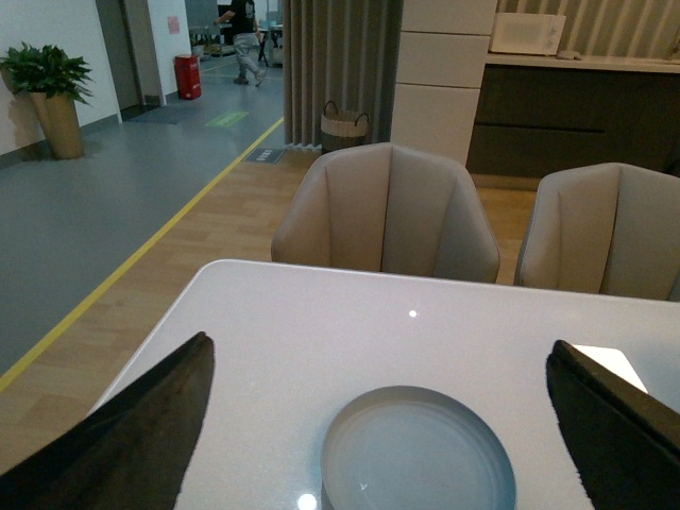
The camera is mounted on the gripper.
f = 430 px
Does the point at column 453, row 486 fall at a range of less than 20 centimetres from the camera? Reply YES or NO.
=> NO
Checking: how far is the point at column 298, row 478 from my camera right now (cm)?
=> 44.3 centimetres
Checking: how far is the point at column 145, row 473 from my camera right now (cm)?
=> 7.2 centimetres
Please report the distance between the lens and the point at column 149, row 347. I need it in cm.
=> 62.3 centimetres
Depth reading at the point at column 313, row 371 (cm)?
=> 58.4 centimetres
